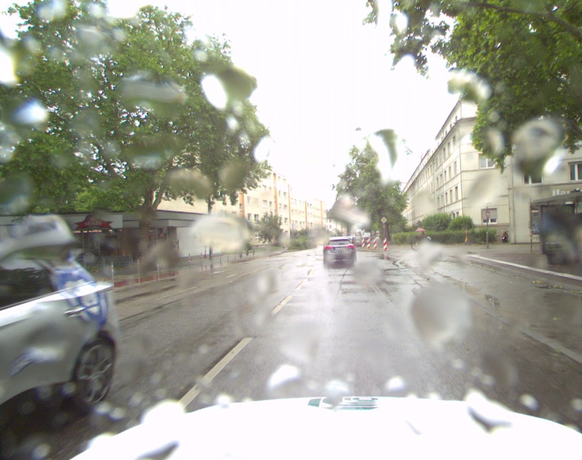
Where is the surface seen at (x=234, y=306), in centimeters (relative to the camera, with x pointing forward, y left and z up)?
(1028, 125, -177)

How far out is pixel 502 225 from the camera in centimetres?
4323

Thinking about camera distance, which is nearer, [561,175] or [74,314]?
[74,314]

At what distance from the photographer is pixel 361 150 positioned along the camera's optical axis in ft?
216

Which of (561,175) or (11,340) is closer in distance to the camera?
(11,340)

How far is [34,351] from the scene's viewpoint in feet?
11.1

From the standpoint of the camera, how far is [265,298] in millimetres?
11242

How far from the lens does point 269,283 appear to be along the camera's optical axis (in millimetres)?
15042

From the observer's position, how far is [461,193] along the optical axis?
4720 cm

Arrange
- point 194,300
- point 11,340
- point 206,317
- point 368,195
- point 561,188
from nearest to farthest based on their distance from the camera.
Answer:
point 11,340
point 206,317
point 194,300
point 561,188
point 368,195

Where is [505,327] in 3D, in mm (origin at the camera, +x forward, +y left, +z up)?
(6803, -3596, -1604)

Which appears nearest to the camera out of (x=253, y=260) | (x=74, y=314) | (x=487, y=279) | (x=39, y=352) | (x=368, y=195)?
(x=39, y=352)

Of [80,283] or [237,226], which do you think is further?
[237,226]

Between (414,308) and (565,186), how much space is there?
31.8 meters

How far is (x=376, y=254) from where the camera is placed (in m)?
39.4

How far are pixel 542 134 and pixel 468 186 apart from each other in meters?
22.9

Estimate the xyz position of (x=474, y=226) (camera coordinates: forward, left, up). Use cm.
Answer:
(4521, -2034, 39)

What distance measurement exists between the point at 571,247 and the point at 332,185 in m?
50.7

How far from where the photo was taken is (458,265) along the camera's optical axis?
18.6 m

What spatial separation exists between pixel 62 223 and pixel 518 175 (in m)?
37.6

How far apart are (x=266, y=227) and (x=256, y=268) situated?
47.0 meters

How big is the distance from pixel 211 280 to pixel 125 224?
19.7 m

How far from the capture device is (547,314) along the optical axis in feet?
24.8
